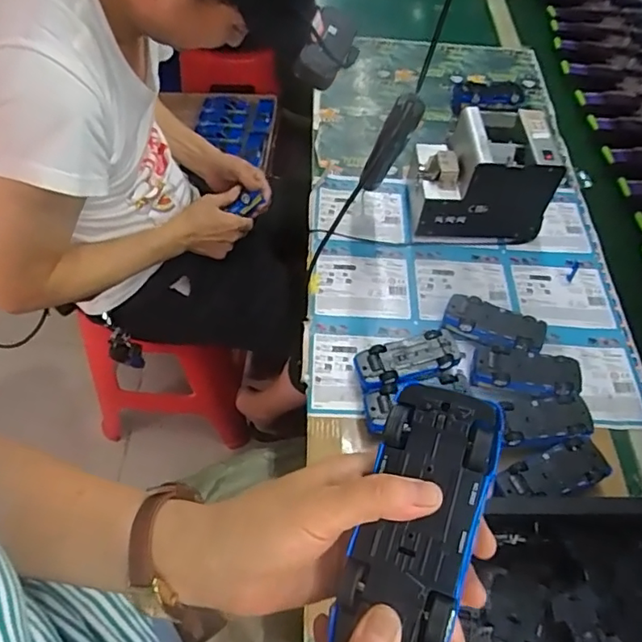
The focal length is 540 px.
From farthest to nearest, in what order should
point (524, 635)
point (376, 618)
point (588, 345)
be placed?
point (588, 345)
point (524, 635)
point (376, 618)

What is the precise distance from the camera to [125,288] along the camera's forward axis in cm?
86.8

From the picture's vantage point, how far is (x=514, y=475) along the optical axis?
59.4cm

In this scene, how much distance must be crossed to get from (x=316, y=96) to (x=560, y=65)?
0.558m

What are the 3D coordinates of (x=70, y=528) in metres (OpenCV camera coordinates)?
(-0.129, 0.107, 0.277)

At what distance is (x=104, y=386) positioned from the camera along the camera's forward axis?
1.181 m

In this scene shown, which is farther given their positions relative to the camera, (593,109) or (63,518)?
(593,109)

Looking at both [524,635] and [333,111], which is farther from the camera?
[333,111]

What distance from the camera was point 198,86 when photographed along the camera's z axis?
152.6 cm

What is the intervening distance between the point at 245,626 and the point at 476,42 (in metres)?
1.226

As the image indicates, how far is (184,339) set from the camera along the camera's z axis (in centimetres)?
99.8

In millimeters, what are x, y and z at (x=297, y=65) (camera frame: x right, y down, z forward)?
(-27, -295, 631)

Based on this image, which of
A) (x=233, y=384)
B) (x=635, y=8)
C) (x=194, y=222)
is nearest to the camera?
(x=194, y=222)

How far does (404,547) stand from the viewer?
0.781 feet

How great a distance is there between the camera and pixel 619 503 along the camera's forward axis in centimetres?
52.8

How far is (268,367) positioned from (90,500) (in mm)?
976

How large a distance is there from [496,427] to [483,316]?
0.500 meters

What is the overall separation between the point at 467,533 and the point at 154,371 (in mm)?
1187

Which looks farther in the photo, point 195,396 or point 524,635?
point 195,396

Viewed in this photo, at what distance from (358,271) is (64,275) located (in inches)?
16.00

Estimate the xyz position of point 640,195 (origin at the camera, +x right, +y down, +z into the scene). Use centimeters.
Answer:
(55.2, -21.5, 92.4)

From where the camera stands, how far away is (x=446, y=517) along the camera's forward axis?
236 mm

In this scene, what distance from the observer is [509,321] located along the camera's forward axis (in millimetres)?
713
